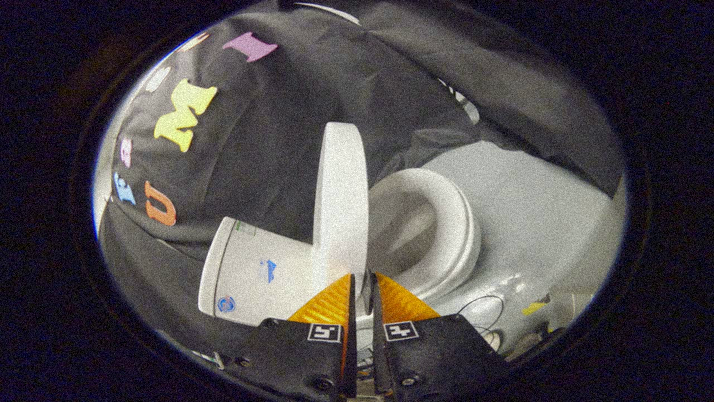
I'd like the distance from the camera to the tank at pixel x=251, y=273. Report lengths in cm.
38.1

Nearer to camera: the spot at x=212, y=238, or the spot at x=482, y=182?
spot at x=482, y=182

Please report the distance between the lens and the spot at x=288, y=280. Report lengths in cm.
43.9

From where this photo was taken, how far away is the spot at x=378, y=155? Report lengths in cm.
101.2

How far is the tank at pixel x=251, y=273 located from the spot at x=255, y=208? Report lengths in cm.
72.9

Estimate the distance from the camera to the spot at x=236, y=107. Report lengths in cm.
57.4

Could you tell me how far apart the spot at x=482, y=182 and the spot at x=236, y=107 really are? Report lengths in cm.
120.4

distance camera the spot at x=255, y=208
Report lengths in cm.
98.4

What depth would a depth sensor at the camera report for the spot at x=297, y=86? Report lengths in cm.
63.1

